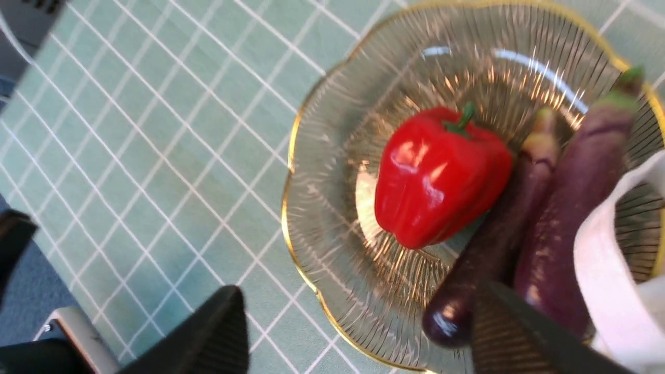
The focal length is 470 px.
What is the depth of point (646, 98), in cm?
26.4
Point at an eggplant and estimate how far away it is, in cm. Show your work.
Position in the image: (488, 257)
Opposite edges: (438, 344), (555, 139)
Size in the image = √((555 − 438)² + (344 − 139)²) = 236 px
Real size ≈ 13.9 cm
Distance = focal length × real size / size in the image = 470 × 13.9 / 236 = 27.7 cm
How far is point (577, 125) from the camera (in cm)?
29.2
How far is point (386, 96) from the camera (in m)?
0.353
